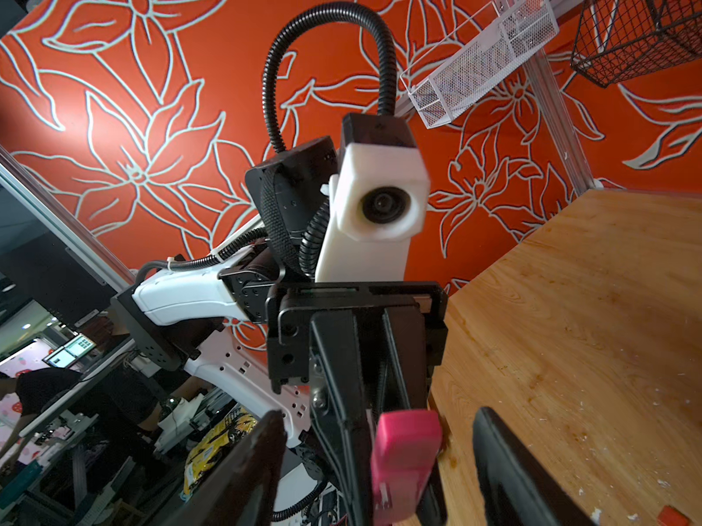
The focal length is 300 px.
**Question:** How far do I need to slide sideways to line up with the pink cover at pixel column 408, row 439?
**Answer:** right 0.3 inches

